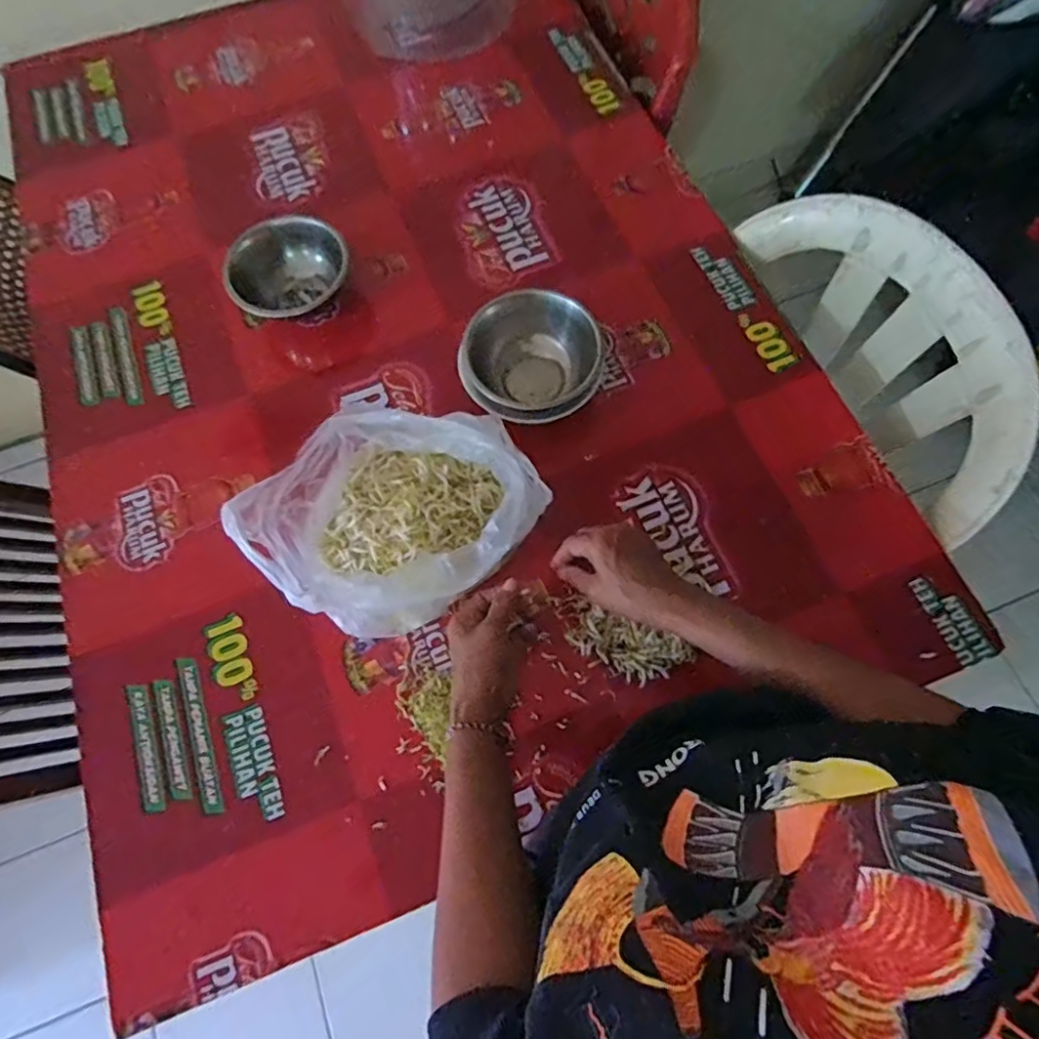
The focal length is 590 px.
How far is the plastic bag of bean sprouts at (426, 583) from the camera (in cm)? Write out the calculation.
Endpoints: (287, 600), (501, 421)
Real size ≈ 25.4 cm
Size in pixels = √((501 − 287)² + (600 − 421)²) = 279 px
Depth = focal length × real size ÷ size in pixels = 590 × 25.4 ÷ 279 = 53.7 cm
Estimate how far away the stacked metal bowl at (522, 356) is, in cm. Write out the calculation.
Endpoints: (456, 356), (605, 356)
Real size ≈ 15.5 cm
Size in pixels = 605 − 456 = 149 px
Depth = focal length × real size ÷ size in pixels = 590 × 15.5 ÷ 149 = 61.4 cm
